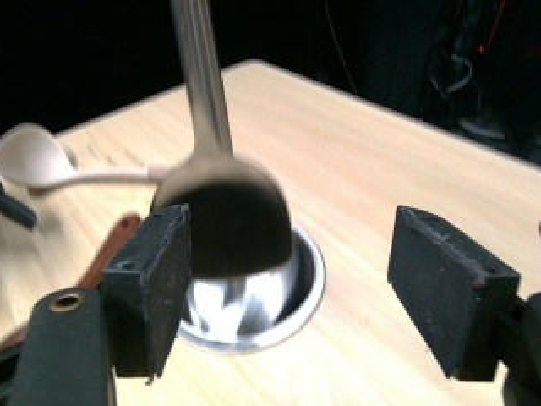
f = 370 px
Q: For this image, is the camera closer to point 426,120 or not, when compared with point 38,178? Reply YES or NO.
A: NO.
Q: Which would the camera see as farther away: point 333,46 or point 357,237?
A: Point 333,46.
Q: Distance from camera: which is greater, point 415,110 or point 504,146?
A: Point 504,146.
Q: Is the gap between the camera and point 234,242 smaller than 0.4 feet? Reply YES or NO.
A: NO.
